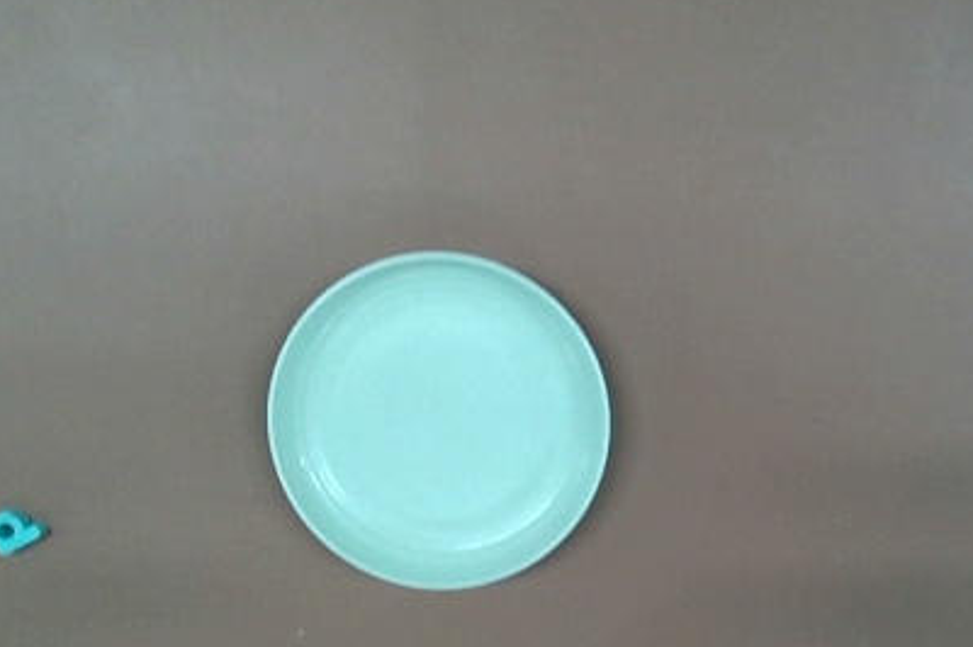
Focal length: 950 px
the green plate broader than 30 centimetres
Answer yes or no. no
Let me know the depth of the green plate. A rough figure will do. about 56 centimetres
